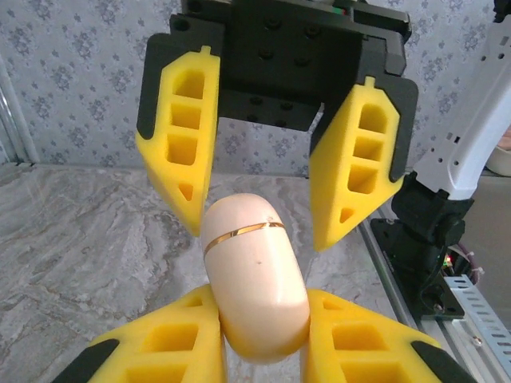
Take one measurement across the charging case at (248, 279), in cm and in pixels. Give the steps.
Physical span ≈ 2.2 cm
Edge pixels: (212, 290), (298, 265)
Span in pixels = sqrt((298 - 212)^2 + (290 - 265)^2) = 90 px
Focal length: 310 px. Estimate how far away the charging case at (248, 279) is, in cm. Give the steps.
Depth = focal length * physical span / span in pixels = 310 * 2.2 / 90 = 7.6 cm
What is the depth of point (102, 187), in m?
0.594
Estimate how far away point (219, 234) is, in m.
0.079
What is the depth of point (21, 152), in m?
0.697
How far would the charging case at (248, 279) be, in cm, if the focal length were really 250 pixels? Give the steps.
Depth = focal length * physical span / span in pixels = 250 * 2.2 / 90 = 6.1 cm
